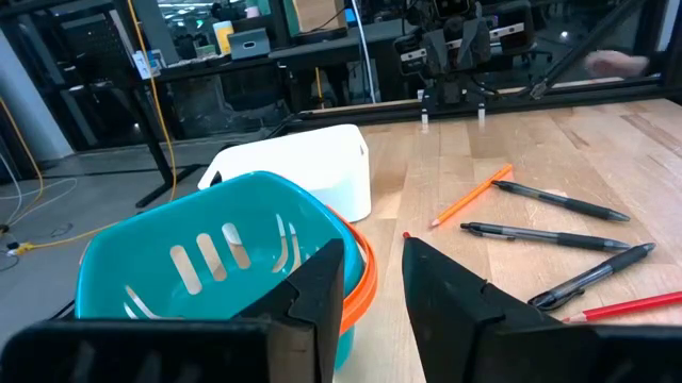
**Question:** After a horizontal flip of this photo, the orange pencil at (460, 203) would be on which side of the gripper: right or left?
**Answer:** Left

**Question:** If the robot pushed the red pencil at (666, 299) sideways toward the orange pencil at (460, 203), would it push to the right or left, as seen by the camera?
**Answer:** Left

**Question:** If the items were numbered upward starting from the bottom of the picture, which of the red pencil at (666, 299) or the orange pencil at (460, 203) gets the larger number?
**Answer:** The orange pencil

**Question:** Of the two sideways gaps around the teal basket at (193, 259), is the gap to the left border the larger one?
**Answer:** No

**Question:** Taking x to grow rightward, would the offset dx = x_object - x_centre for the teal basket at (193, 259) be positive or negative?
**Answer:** Negative

